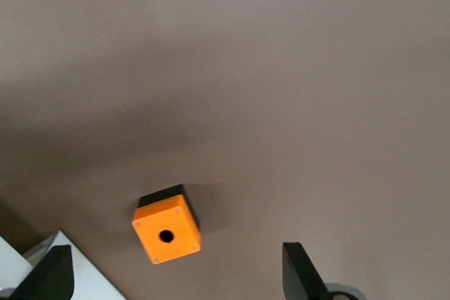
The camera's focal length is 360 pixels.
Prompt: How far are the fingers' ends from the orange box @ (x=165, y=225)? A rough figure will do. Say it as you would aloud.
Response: thirty-four centimetres

